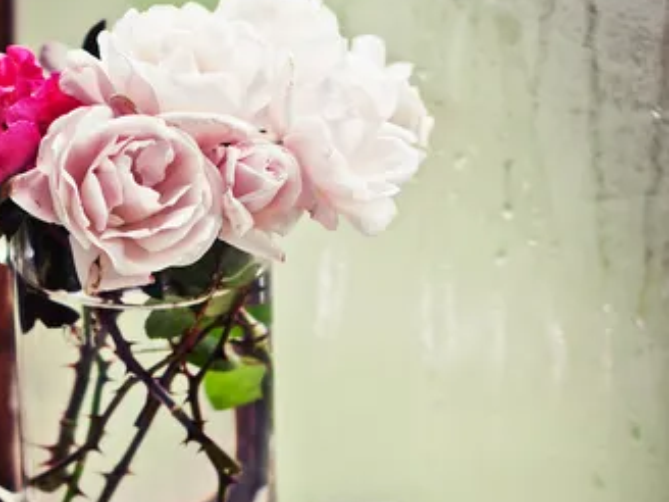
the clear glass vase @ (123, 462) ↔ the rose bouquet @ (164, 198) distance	0.112 m
